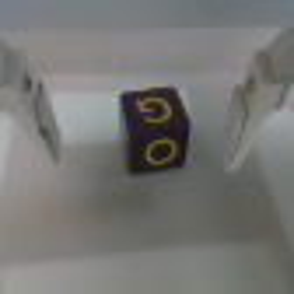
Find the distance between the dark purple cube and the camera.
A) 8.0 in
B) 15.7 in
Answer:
A)
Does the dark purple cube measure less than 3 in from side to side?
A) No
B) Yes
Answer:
B)
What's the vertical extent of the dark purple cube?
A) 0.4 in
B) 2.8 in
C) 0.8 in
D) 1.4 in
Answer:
D)
